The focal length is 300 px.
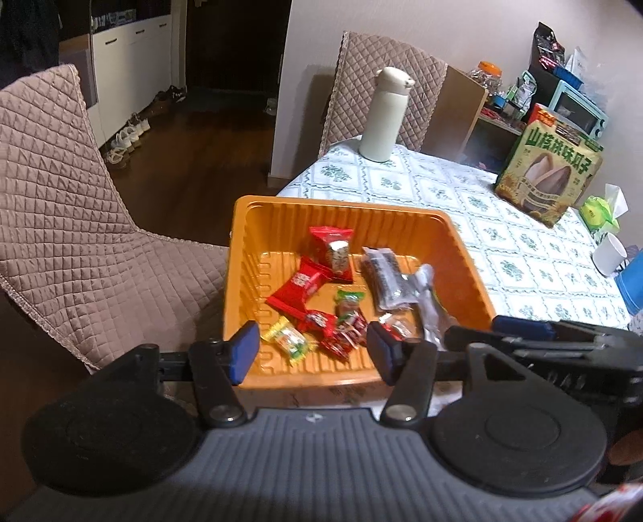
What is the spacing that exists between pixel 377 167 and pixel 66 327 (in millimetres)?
758

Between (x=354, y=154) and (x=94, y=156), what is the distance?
59.8 centimetres

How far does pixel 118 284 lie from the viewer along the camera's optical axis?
0.641 m

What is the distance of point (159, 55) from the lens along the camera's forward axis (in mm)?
1922

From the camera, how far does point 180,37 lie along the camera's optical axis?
208.5 cm

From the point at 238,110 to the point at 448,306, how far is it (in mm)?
2527

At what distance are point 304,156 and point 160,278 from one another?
1074 mm

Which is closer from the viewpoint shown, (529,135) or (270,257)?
(270,257)

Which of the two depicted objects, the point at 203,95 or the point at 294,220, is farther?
the point at 203,95

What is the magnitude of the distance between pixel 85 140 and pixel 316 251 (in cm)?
59.7

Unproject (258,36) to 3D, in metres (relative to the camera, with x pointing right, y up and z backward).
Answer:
(-0.500, 1.971, -2.158)

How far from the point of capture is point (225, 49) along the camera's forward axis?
2262mm

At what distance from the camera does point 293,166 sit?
61.83 inches

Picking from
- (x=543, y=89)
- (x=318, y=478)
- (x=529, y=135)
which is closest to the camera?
(x=318, y=478)

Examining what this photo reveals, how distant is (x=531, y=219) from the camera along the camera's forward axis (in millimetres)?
559

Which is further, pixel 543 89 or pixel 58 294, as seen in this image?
pixel 543 89

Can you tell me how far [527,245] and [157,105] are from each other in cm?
271.7

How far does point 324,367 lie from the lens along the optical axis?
27.9 cm

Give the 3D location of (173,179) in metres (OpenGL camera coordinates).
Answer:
(-0.833, 0.444, -1.599)

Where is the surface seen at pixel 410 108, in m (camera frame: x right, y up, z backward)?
(0.392, 0.595, -1.076)

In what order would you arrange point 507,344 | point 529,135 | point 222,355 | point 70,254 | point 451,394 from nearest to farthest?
point 222,355
point 507,344
point 451,394
point 529,135
point 70,254

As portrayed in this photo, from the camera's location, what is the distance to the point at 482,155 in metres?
1.256

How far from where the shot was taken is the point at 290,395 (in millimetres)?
257
